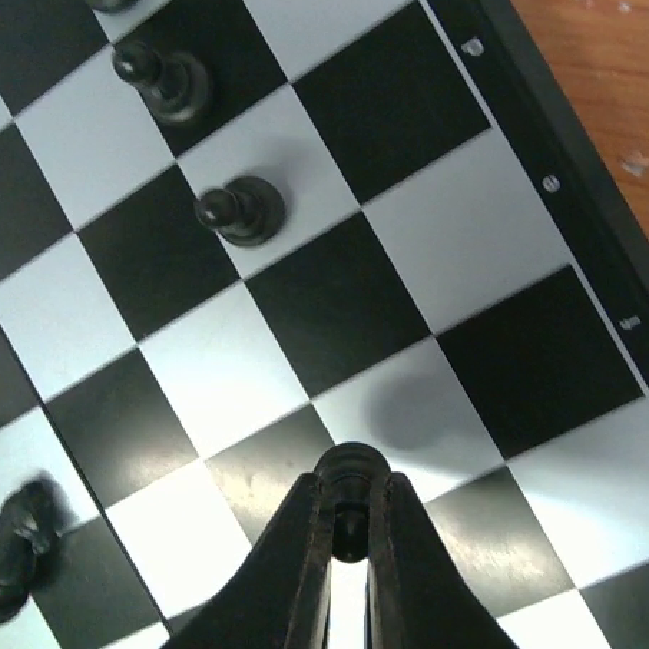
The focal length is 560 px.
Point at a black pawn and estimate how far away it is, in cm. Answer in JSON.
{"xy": [174, 82], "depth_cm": 11.5}
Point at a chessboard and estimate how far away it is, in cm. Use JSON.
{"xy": [92, 344], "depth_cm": 13.7}
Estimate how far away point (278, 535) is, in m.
0.067
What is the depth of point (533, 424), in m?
0.118
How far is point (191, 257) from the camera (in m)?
0.130
